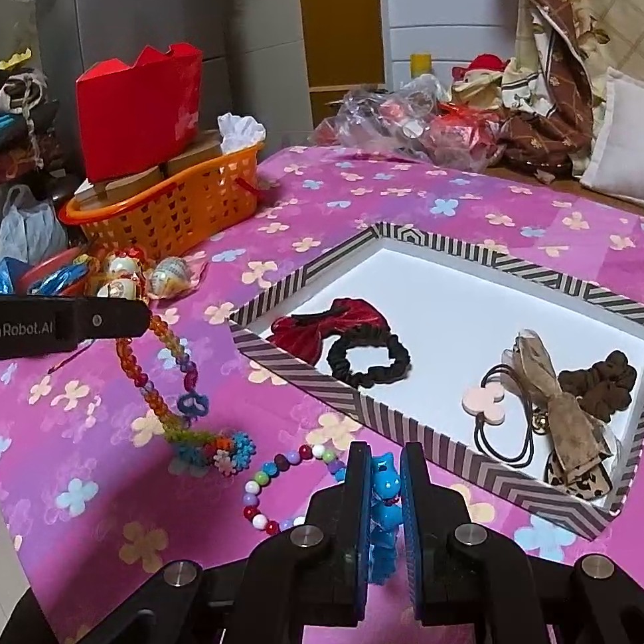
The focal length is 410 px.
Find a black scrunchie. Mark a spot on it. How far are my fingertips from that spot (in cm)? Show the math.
Where the fingertips would meet: pixel (379, 464), depth ~ 12.9 cm
Black scrunchie: pixel (363, 336), depth ~ 34.7 cm
Ahead = object depth - fingertip depth = 34.7 - 12.9 = 21.8 cm
Right of the fingertips ~ -1.2 cm
Down from the fingertips ~ -4.9 cm
Total distance = sqrt(ahead**2 + right**2 + down**2) = sqrt(21.8**2 + (-1.2)**2 + (-4.9)**2) = 22.4 cm
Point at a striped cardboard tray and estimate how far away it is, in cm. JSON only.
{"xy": [540, 498], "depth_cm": 21.1}
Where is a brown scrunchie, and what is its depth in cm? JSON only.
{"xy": [603, 388], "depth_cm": 27.2}
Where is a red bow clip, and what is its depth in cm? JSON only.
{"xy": [300, 333], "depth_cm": 34.7}
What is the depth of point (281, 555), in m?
0.07
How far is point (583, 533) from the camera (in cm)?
20.6
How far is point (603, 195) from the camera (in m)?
0.76
